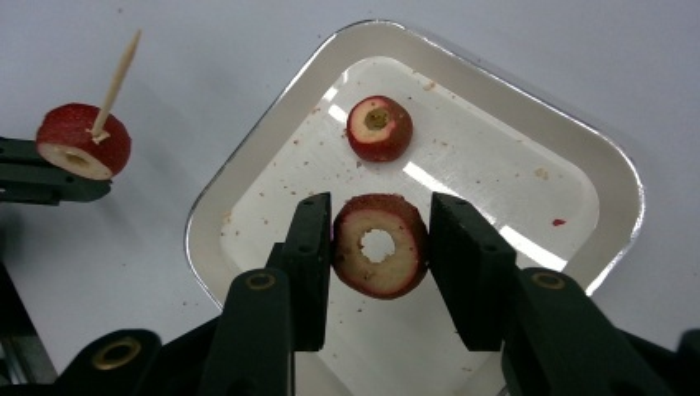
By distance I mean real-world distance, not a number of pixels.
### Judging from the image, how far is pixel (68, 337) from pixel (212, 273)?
Approximately 11.2 cm.

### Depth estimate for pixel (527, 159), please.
Approximately 14.8 cm.

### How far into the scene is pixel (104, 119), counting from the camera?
Approximately 13.7 cm.

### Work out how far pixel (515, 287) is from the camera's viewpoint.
Approximately 6.7 cm.

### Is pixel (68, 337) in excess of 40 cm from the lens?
No.

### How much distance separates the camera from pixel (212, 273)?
Approximately 17.3 cm.

